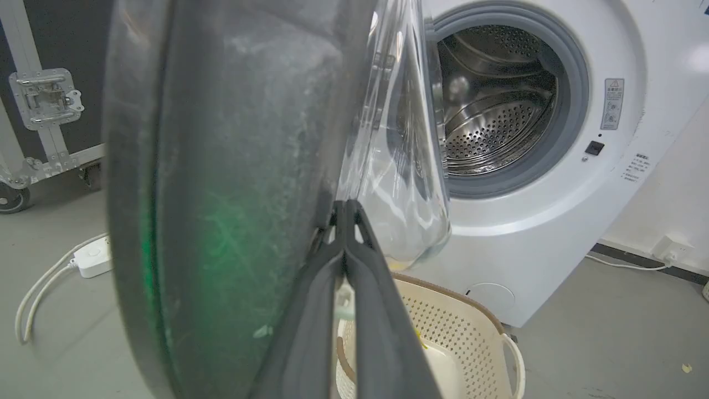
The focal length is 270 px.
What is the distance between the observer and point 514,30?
0.425 meters

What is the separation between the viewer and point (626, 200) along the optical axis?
446 millimetres

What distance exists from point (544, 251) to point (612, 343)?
0.465 m

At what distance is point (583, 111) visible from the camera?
424mm

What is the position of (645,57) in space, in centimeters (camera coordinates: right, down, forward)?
(42.4, -19.4, 35.7)

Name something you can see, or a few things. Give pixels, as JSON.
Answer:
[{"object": "door", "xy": [221, 166]}]

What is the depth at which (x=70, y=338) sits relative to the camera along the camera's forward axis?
48.4cm

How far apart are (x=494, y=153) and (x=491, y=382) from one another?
1.348ft

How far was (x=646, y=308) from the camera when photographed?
0.817m

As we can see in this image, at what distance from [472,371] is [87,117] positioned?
1.116 metres

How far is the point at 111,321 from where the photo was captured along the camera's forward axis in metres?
0.531

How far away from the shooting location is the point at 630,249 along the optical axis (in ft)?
3.268

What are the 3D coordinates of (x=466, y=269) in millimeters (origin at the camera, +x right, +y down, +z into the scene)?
(262, 173, 606)

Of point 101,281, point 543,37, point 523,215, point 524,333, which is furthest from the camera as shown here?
point 524,333

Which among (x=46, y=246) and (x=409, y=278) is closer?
(x=409, y=278)

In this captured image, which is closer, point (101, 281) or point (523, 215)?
point (523, 215)

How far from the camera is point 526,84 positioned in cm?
46.6

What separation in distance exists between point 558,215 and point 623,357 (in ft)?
1.753
